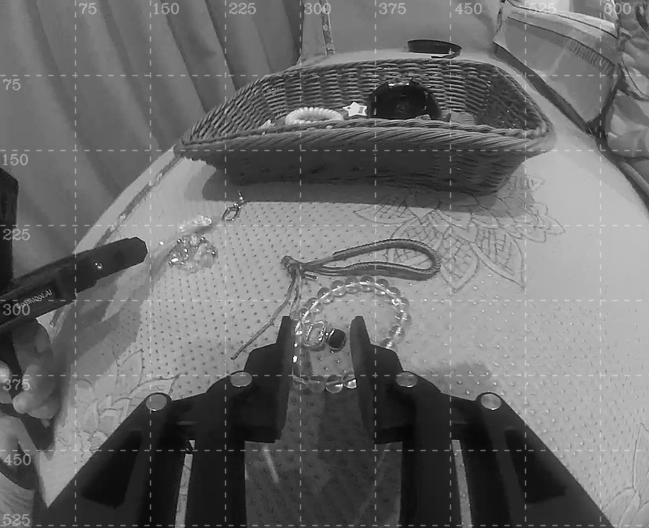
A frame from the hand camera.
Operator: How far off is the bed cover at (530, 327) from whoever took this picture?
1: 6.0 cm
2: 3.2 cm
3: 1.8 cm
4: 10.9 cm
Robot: 4
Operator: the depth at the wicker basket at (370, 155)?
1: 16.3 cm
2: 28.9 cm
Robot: 1
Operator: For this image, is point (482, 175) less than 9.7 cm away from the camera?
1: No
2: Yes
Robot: 1
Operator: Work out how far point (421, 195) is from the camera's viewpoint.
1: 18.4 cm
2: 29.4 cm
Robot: 1
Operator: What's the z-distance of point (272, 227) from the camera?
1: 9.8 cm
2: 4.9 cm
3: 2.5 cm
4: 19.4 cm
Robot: 4
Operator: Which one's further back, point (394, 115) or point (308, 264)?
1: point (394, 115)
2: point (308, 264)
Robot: 1
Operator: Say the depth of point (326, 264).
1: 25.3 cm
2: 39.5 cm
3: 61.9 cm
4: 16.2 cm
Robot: 4
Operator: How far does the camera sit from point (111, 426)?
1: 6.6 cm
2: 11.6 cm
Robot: 2
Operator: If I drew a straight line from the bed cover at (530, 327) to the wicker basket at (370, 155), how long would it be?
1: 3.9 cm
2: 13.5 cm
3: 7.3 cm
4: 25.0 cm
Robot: 2
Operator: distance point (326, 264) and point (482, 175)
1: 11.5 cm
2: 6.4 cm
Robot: 1
